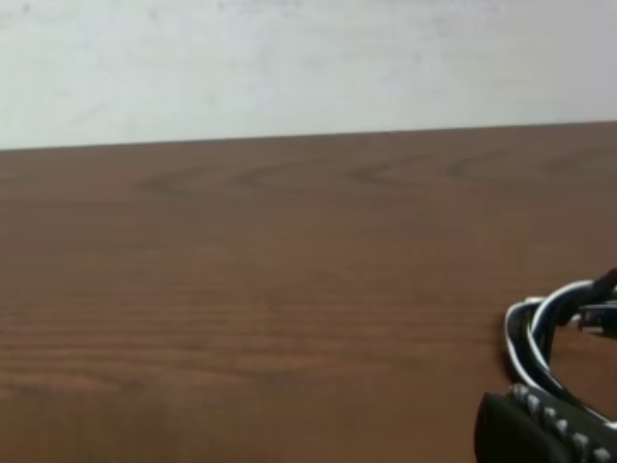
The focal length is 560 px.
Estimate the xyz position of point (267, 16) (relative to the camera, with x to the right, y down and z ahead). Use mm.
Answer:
(-42, -215, 555)

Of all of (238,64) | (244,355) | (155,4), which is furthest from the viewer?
(238,64)

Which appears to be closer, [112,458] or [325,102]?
[112,458]

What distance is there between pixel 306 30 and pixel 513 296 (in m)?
0.331

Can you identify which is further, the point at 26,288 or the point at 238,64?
the point at 238,64

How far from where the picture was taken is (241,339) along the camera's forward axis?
350 mm

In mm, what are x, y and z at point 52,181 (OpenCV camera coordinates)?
(-247, -48, 510)

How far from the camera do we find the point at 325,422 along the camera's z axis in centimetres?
30.3

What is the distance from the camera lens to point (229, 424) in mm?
296

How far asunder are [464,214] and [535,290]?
4.08 inches

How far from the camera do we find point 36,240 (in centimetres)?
42.7

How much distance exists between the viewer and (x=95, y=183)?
0.514 m

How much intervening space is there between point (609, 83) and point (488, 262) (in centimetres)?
36.1

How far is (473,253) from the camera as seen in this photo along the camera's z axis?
1.466 feet

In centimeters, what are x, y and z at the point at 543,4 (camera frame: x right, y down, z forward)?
(24.0, -23.4, 60.8)

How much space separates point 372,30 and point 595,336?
36.0cm

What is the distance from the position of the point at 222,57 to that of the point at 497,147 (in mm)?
305

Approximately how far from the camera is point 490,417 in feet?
0.334

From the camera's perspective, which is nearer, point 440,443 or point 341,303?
point 440,443

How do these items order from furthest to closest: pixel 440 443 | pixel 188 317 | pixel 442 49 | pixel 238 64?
pixel 442 49 → pixel 238 64 → pixel 188 317 → pixel 440 443

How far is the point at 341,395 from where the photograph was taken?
0.319m

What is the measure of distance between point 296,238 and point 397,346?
0.434ft

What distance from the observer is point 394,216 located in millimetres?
489
